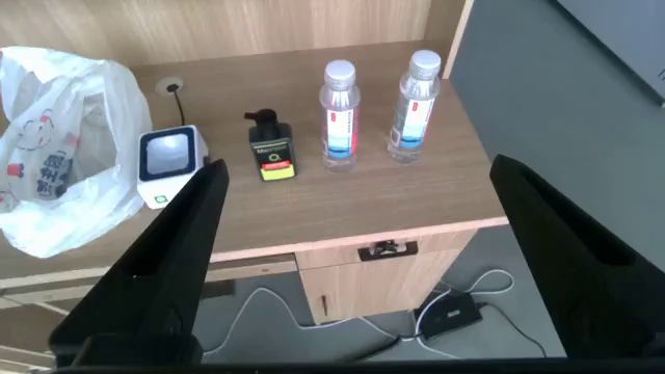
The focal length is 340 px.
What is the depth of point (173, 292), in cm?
7.6
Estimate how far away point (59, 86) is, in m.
0.591
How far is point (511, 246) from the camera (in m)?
1.338
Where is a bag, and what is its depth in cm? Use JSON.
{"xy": [75, 105], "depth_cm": 61.7}
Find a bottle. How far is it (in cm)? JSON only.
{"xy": [419, 82], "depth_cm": 46.0}
